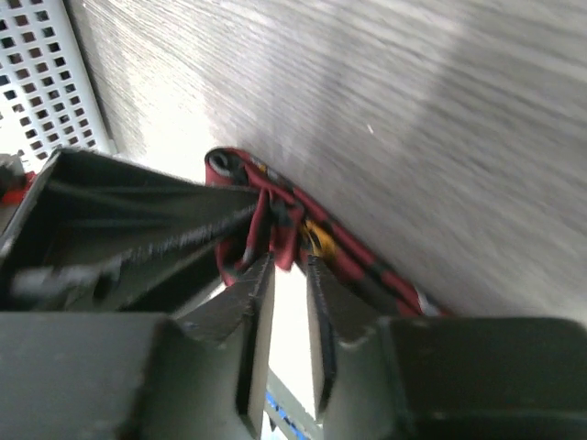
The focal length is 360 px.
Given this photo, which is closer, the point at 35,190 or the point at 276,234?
the point at 35,190

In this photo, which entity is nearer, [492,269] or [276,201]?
[492,269]

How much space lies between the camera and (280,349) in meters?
0.263

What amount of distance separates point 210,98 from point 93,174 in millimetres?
66

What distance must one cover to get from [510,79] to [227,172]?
120 millimetres

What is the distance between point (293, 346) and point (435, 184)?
0.566 ft

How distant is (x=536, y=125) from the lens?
77 mm

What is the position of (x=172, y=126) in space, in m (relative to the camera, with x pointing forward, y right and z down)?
(0.223, -0.076, -0.058)

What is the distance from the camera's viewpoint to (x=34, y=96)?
261mm

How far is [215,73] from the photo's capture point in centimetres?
16.1

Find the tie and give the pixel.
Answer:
[362, 266]

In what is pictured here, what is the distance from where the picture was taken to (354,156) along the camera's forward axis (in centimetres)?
12.1

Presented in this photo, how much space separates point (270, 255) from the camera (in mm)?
142

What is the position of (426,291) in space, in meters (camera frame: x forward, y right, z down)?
(0.125, 0.046, 0.025)

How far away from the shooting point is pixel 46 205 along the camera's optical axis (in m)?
0.114

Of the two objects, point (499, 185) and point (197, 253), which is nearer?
point (499, 185)

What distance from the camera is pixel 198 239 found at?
0.427 feet

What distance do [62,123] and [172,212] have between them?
8.54 inches
